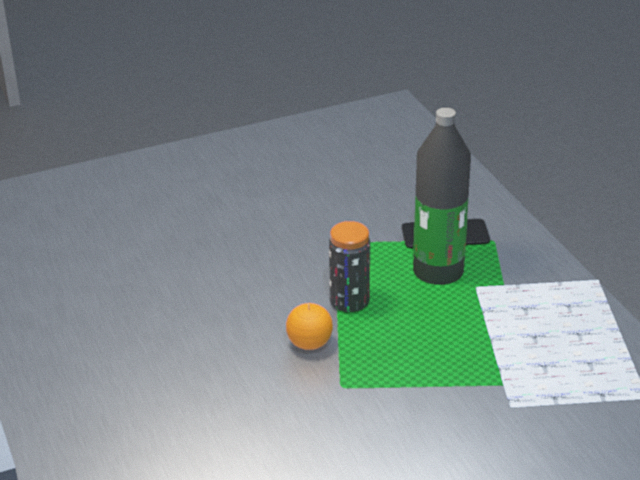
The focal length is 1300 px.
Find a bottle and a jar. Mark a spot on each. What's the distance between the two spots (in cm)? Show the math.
Bottle: pixel (441, 203), depth ≈ 211.0 cm
Jar: pixel (349, 266), depth ≈ 208.7 cm
Difference across the image ≈ 18.1 cm
Depth difference = 211.0 − 208.7 = 2.3 cm
Straight-line distance = √(difference across the image² + depth difference²) = √(18.1² + 2.3²) = 18.2 cm
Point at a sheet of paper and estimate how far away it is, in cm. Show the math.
Pixel: (557, 344)
Edges: (493, 347), (622, 339)
Size in the image = √((622 − 493)² + (347 − 339)²) = 129 px
Physical size ≈ 21.0 cm
Depth = focal length × physical size / size in the image = 1300 × 21.0 / 129 = 211.6 cm
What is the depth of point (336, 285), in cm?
212.0
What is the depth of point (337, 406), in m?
1.966
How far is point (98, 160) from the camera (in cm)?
255.0
